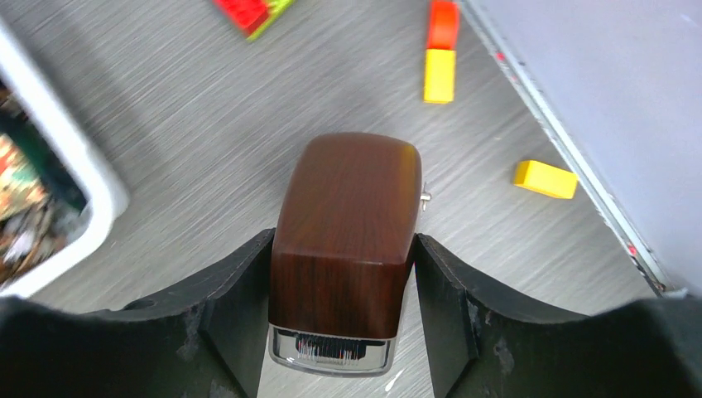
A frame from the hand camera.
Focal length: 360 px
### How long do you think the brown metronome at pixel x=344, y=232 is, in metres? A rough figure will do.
0.10 metres

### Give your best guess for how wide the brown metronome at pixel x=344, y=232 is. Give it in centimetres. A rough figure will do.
5 centimetres

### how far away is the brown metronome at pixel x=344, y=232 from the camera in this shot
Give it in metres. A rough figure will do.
0.12 metres

